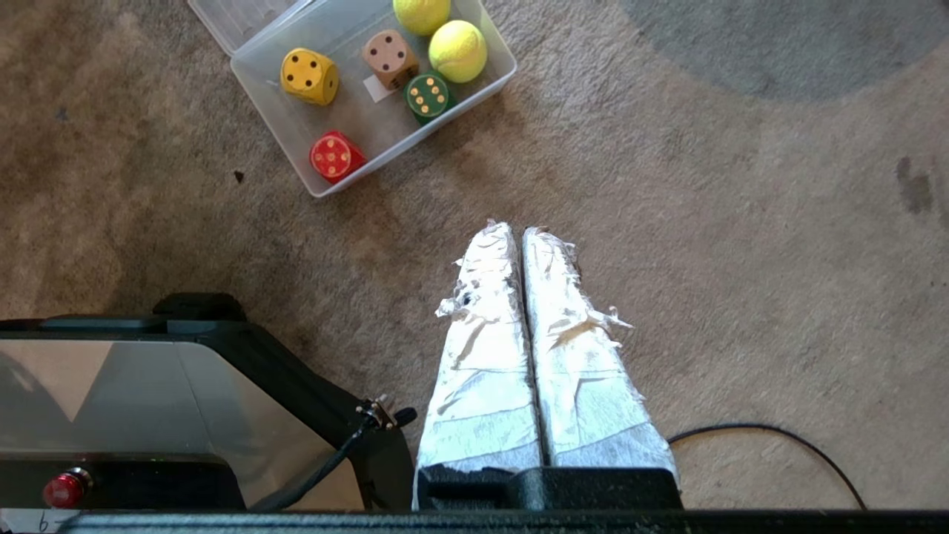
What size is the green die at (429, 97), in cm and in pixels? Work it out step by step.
Real size ≈ 5.0 cm
Edge pixels: (417, 76), (439, 115)
Size in pixels = sqrt((439 - 417)^2 + (115 - 76)^2) = 45 px
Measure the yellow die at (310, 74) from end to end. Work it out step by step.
Real size ≈ 5.3 cm
Edge pixels: (300, 98), (319, 54)
Size in pixels = sqrt((319 - 300)^2 + (98 - 54)^2) = 48 px
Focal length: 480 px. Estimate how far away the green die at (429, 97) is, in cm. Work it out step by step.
Depth = focal length * real size / size in pixels = 480 * 5.0 / 45 = 53.3 cm
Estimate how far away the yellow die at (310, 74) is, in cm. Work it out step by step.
Depth = focal length * real size / size in pixels = 480 * 5.3 / 48 = 53.0 cm
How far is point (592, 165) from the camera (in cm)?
60.0
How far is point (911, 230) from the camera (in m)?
0.613
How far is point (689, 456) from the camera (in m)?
0.642
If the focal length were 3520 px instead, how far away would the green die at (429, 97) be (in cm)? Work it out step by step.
Depth = focal length * real size / size in pixels = 3520 * 5.0 / 45 = 391.1 cm
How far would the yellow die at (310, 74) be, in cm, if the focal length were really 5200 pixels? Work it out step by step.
Depth = focal length * real size / size in pixels = 5200 * 5.3 / 48 = 574.2 cm
